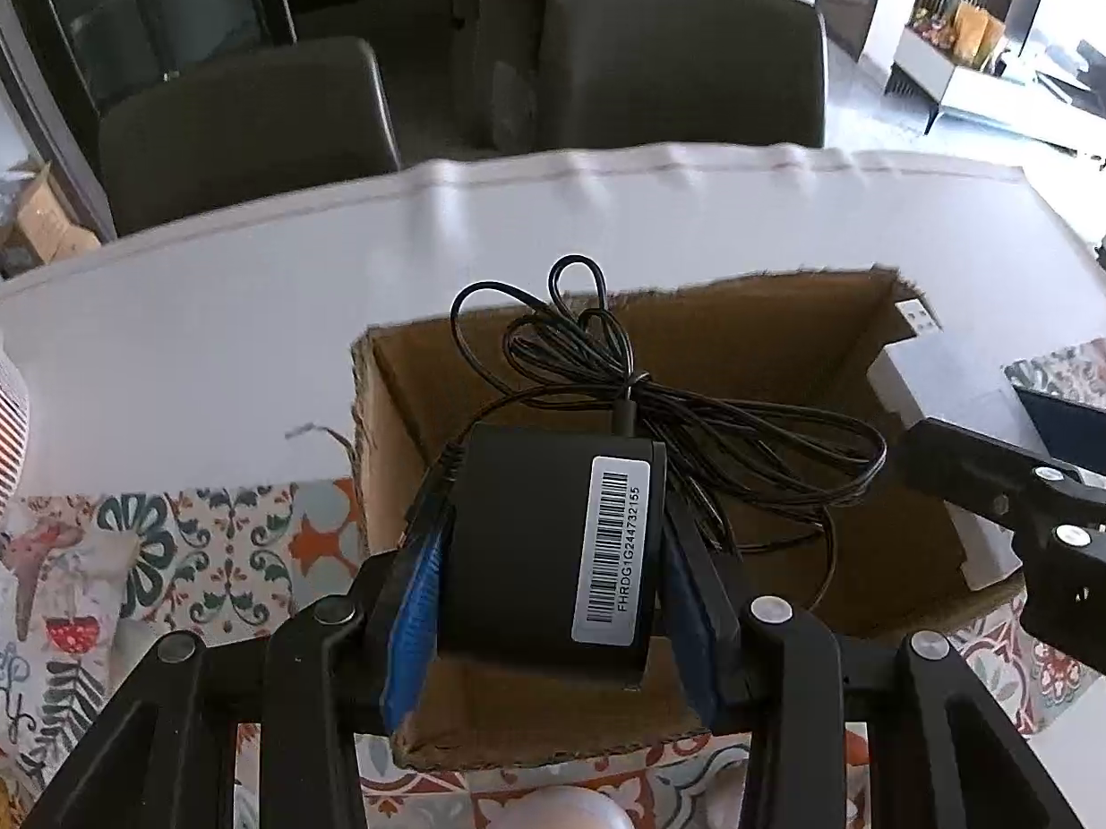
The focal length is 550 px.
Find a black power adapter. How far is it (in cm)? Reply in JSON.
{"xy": [554, 550], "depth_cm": 10.0}
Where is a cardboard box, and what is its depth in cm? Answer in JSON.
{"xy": [773, 336], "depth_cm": 22.4}
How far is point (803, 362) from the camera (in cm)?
24.4
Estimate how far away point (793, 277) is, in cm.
20.4
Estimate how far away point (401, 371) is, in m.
0.21
